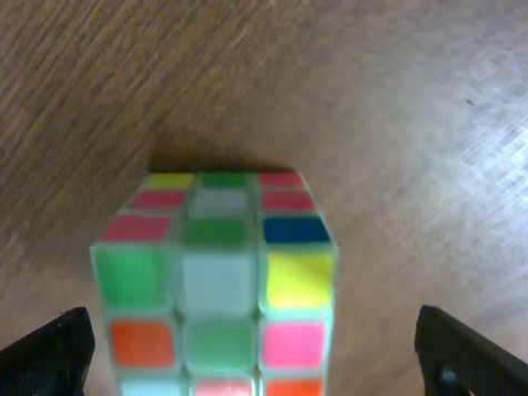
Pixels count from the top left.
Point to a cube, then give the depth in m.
column 217, row 276, 0.080 m

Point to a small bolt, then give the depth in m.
I can't find the small bolt in this picture.

